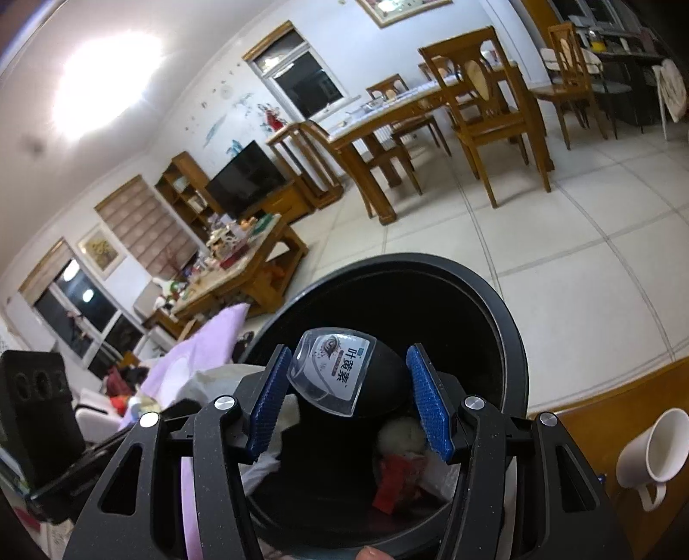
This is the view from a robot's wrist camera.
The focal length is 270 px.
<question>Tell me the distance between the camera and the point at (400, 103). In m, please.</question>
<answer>about 1.34 m</answer>
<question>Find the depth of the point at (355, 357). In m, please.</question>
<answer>about 0.11 m</answer>
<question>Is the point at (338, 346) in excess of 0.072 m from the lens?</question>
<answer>yes</answer>
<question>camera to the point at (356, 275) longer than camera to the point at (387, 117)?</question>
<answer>no</answer>
